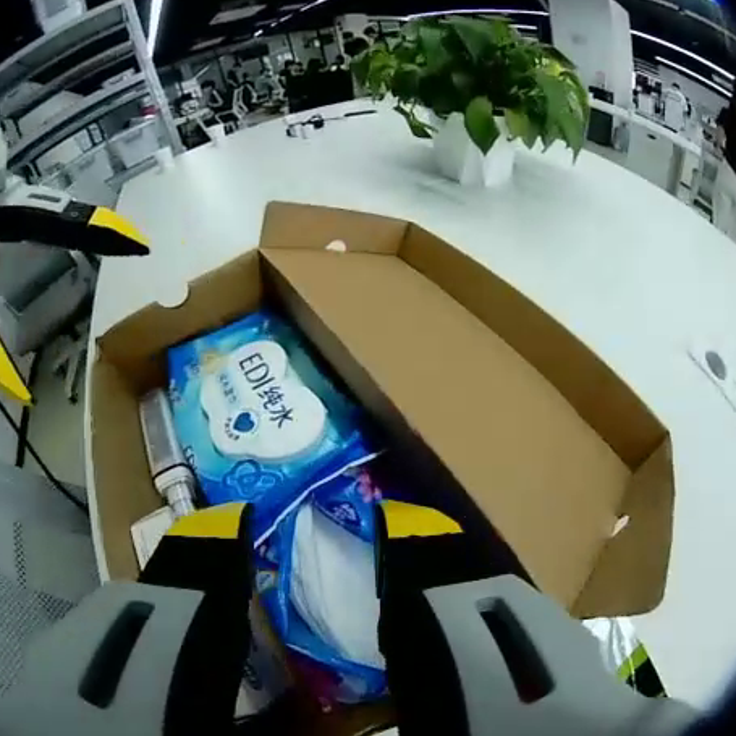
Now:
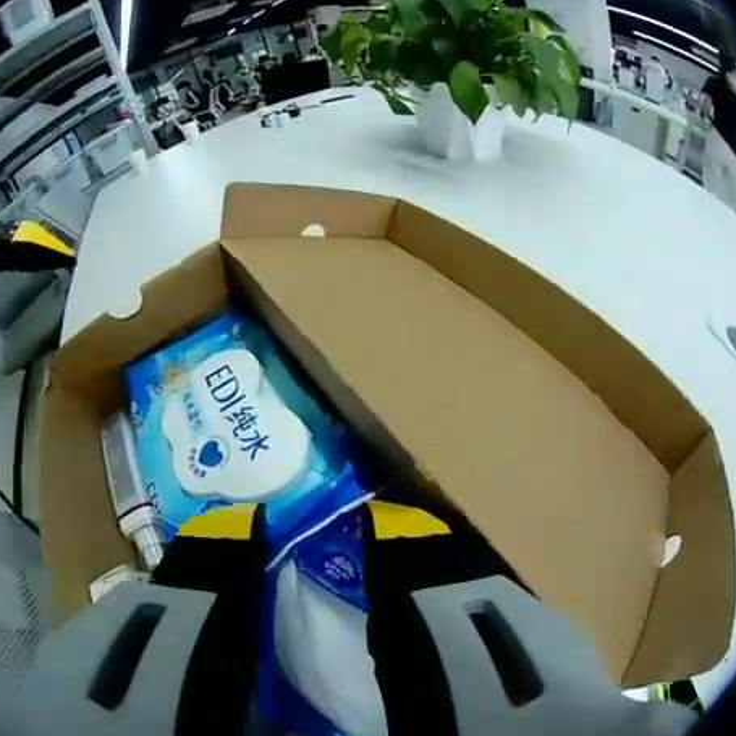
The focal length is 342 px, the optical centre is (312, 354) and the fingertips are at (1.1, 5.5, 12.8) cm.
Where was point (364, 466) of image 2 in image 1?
[370, 434]
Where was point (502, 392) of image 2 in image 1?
[480, 387]
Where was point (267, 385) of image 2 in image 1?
[292, 371]
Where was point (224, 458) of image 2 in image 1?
[255, 426]
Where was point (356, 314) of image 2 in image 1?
[370, 318]
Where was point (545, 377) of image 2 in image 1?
[522, 382]
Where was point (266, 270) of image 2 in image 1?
[299, 278]
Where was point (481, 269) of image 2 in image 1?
[476, 289]
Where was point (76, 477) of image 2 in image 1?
[118, 442]
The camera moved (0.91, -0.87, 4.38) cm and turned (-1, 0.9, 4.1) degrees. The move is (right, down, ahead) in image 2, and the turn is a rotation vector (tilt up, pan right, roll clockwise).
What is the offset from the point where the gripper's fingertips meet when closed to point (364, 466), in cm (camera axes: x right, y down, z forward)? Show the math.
Same point in image 1: (370, 434)
Lens distortion: small
With the camera's turn undone = (370, 434) rotated by (1, -0.9, -4.1) degrees = (370, 423)
Disparity in y = 423 - 466 = -43 px
Pixels from centre = 423 - 354 = 69 px
Depth = (focal length * move down - pixels from centre * move ahead) / disparity = (342 * (-0.87) - 69 * 4.38) / (-43) = (-297.54 - 302.22) / (-43) = -599.76 / (-43) = 13.9 cm
Right of the camera: about 2.2 cm
Down from the camera: about 4.8 cm
From the fingertips = (right, down, depth) - fingertips = (2.2, 4.8, 13.9) - (1.1, 5.5, 12.8) = (1.1, -0.7, 1.1) cm
Is that point where the fingertips would close? maybe
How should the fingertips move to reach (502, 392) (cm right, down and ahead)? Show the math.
Same point in image 1: (480, 387)
Lens distortion: too large to triangulate
Depth by eye: about 13.3 cm
Right of the camera: about 8.4 cm
Down from the camera: about 1.6 cm
From the fingertips = (right, down, depth) - fingertips = (8.4, 1.6, 13.3) - (1.1, 5.5, 12.8) = (7.3, -3.9, 0.5) cm
Is that point where the fingertips would close? no
